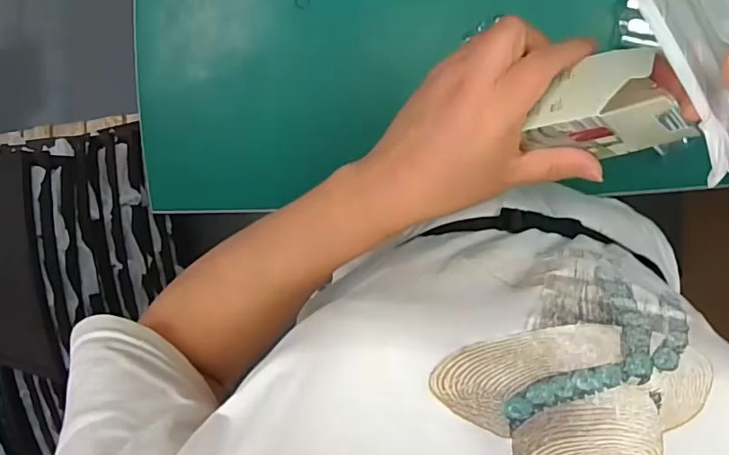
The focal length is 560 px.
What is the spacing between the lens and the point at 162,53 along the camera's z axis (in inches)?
22.29

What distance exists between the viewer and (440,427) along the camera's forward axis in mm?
187

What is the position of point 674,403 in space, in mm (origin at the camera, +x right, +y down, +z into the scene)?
(118, 76, 190)

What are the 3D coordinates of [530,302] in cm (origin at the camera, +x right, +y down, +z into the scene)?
(7.2, 3.4, 23.6)

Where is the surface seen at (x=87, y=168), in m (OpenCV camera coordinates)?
(-0.572, -0.095, 1.026)

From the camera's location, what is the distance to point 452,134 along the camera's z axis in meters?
0.266

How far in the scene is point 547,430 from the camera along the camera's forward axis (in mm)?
187

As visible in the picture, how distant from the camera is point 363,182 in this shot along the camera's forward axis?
296 millimetres

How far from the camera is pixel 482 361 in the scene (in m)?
0.207

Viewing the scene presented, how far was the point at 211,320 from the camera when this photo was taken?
0.304 meters

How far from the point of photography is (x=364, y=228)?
290 mm

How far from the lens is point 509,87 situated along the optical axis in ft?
0.856
